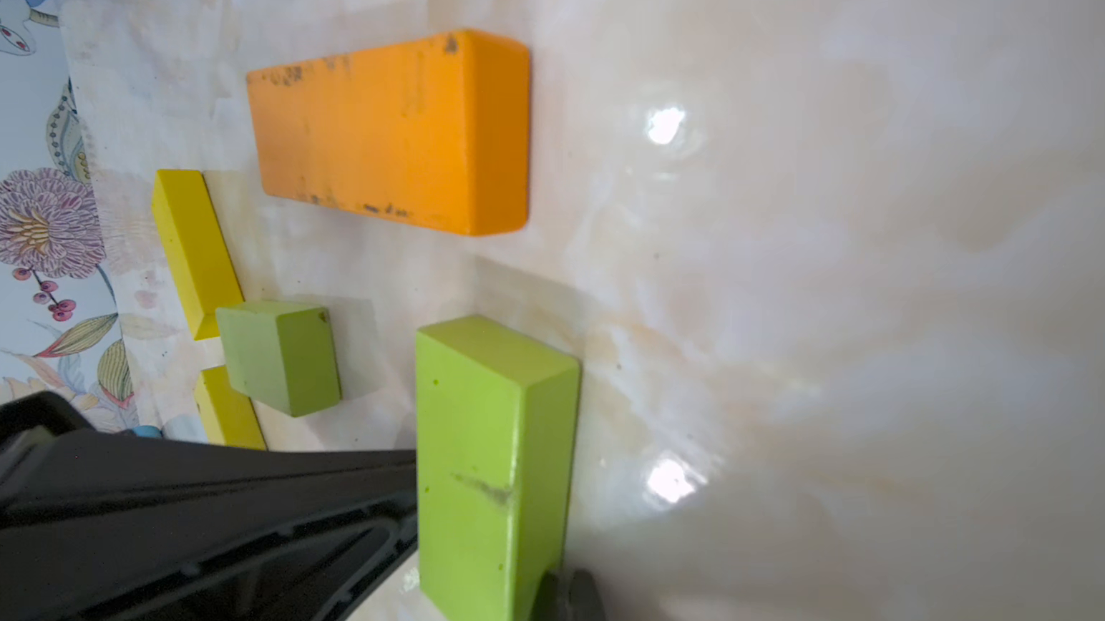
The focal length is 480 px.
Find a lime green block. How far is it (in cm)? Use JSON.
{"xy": [497, 383], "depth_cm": 7.3}
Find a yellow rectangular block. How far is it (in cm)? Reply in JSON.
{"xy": [225, 408], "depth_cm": 21.3}
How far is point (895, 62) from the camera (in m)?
0.050
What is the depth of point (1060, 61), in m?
0.043
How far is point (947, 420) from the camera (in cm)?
5.3
